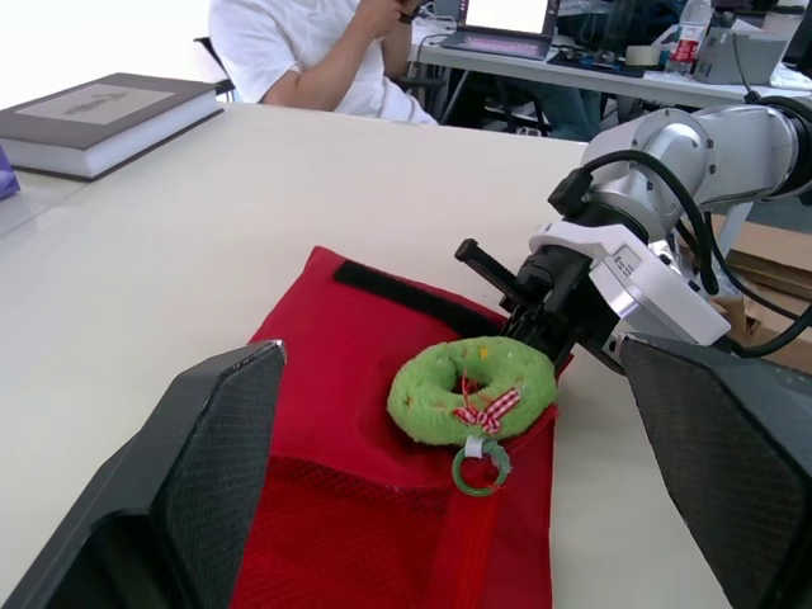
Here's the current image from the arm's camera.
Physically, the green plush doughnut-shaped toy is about 7.2 cm in length.
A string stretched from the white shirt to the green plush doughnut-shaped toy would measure 104.2 cm.
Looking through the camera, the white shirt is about 104.6 cm away.
